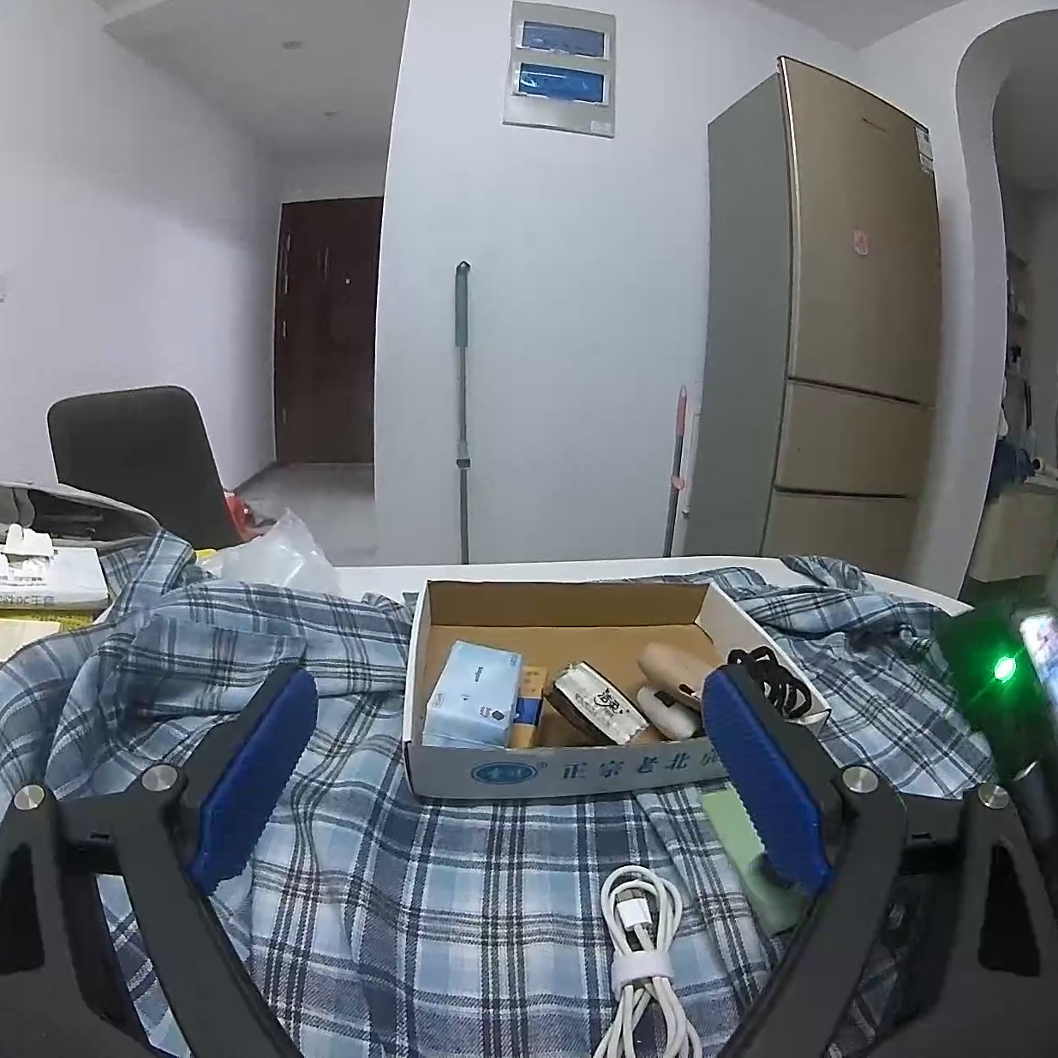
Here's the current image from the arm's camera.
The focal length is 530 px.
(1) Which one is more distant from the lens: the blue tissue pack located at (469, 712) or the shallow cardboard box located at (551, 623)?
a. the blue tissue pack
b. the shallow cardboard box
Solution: b
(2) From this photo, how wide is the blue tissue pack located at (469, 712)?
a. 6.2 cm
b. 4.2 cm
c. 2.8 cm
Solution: b
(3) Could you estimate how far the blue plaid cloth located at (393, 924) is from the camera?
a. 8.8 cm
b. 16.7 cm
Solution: b
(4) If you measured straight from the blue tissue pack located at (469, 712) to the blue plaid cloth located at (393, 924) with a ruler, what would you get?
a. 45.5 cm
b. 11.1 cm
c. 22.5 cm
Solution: b
